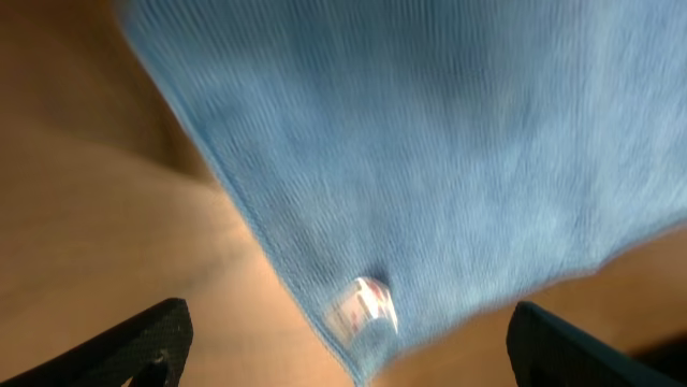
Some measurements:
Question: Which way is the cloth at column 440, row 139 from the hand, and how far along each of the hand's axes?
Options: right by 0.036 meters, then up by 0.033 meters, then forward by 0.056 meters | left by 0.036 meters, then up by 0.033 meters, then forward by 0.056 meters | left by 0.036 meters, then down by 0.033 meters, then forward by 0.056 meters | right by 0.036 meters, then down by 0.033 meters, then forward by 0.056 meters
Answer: right by 0.036 meters, then up by 0.033 meters, then forward by 0.056 meters

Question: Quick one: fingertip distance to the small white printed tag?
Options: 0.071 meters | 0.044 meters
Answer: 0.071 meters

